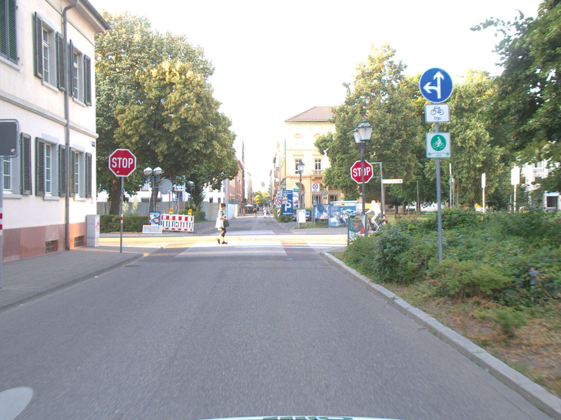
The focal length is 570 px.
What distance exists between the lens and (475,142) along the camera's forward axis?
1521 inches

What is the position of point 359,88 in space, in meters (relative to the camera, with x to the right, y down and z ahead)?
(6.97, -10.29, 50.00)

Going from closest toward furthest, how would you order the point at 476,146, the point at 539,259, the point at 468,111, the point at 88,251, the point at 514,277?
the point at 514,277
the point at 539,259
the point at 88,251
the point at 476,146
the point at 468,111

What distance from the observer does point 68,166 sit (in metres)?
18.9

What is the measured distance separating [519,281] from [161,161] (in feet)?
101

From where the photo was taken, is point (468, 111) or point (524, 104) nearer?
point (524, 104)

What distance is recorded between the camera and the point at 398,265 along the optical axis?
35.8 ft

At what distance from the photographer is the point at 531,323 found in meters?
6.76

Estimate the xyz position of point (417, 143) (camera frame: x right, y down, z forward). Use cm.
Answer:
(1180, -550, 4899)

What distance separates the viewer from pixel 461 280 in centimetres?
783

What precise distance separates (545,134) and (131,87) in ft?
99.9

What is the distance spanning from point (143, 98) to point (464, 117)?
72.5 ft

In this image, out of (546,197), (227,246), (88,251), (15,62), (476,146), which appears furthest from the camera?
(476,146)

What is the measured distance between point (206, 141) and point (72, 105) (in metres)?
17.1

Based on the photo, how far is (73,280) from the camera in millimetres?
12152

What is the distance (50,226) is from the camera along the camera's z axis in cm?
1754

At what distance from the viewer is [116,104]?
3557cm

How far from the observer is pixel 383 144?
49.6 metres

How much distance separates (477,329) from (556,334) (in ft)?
2.83

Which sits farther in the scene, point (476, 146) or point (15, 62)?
point (476, 146)

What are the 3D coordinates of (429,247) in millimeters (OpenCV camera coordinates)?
(2747, 667, 10463)

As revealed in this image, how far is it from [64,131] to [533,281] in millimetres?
15709

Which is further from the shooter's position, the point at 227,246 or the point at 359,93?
the point at 359,93
